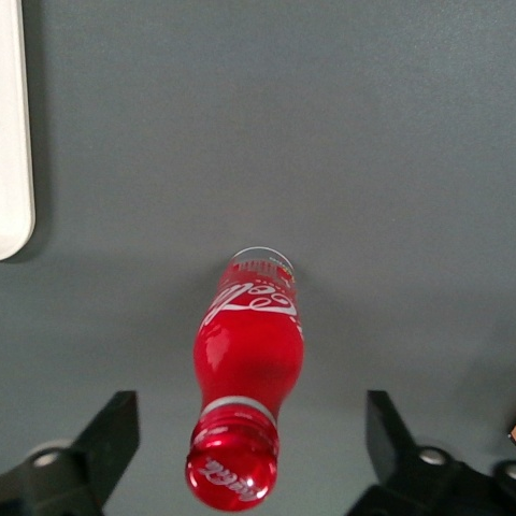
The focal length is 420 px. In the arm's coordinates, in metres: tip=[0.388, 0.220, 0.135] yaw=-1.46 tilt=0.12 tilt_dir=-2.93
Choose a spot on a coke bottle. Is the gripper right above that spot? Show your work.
Coke bottle: at (248, 343)
Spot straight below the gripper: (247, 400)
Offset right in the picture ≈ 0.001 m
Offset up in the picture ≈ 0.014 m
Picture right, in the arm's axes = (cos(yaw), sin(yaw)) = (cos(-1.46), sin(-1.46)) = (0.111, -0.994)
Picture up, in the arm's axes = (-sin(yaw), cos(yaw)) = (0.994, 0.111)
Move = offset right * picture right + offset up * picture up = 0.001 * (0.111, -0.994) + 0.014 * (0.994, 0.111) = (0.014, 0.001) m
Goal = tip + move = (0.388, 0.220) + (0.014, 0.001) = (0.402, 0.221) m
Length of the move = sqrt(0.014^2 + 0.001^2) = 0.014 m
Lined up (within 0.02 m)? 0.014 < 0.02, so yes
